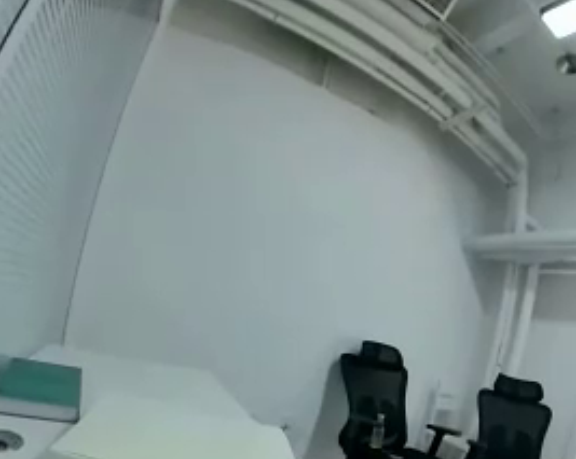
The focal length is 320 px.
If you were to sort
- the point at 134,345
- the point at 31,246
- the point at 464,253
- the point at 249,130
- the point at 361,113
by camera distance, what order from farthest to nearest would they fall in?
the point at 464,253
the point at 361,113
the point at 249,130
the point at 134,345
the point at 31,246

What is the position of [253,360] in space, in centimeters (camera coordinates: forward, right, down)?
(178.3, -19.1, 76.3)

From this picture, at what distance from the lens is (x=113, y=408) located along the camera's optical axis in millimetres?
409

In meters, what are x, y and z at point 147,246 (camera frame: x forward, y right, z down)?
(1.592, -0.717, 0.068)

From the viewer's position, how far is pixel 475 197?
3.04 meters

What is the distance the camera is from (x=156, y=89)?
175.9 centimetres

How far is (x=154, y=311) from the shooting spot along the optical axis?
155.3 centimetres

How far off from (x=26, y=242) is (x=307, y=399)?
1.85 meters

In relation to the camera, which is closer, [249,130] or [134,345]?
[134,345]

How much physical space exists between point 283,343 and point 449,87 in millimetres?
2058

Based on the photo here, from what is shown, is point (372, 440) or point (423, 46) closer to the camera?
point (372, 440)

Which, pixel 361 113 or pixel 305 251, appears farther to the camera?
pixel 361 113

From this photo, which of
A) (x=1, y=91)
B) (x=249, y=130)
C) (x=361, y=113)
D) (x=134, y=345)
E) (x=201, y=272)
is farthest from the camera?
(x=361, y=113)

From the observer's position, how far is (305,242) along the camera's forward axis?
81.09 inches

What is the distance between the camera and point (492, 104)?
251.7cm

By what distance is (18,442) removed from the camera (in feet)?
0.98

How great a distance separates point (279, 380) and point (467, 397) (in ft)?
6.81

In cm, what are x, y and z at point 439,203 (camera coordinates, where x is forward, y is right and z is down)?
(274.2, 125.8, -25.0)

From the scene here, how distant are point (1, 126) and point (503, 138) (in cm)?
308.7

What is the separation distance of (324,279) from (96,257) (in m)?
1.36

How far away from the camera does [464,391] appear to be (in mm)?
2706

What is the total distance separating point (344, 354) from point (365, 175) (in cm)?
124.9

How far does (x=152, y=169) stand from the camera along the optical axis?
1673 mm
